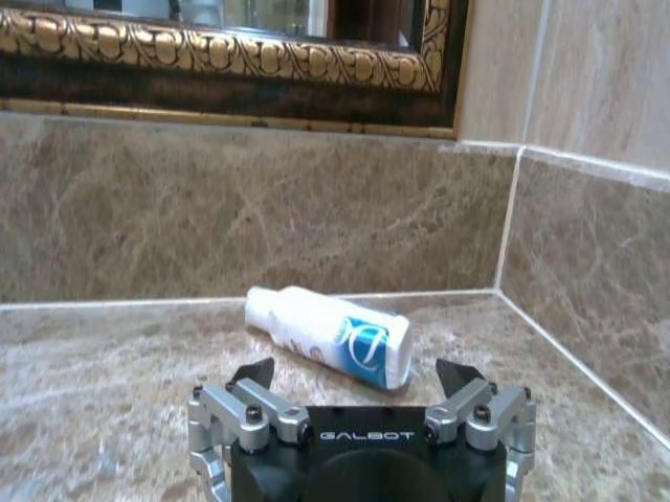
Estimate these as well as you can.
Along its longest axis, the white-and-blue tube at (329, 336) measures 5.5 in.
